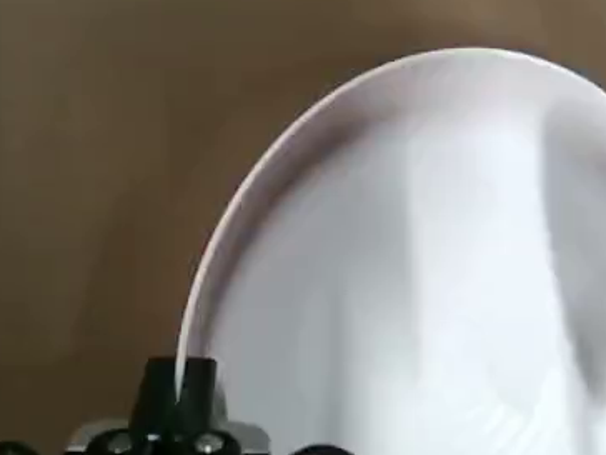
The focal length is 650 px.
<question>What's the straight distance from the plate at (447, 310) over to the spot at pixel (486, 219) in centimetres? No need to be exact. Digits only.</question>
<answer>3</answer>
<question>what is distance between the spot at pixel (387, 394) and the spot at pixel (233, 49)
Report lengths in centimetres. No need to be exact. Digits only.</question>
<answer>10</answer>
<question>Please estimate how far the spot at pixel (328, 195) lies from the spot at pixel (65, 217). Report lengths in centimetres. No need to be exact. Digits only.</question>
<answer>7</answer>
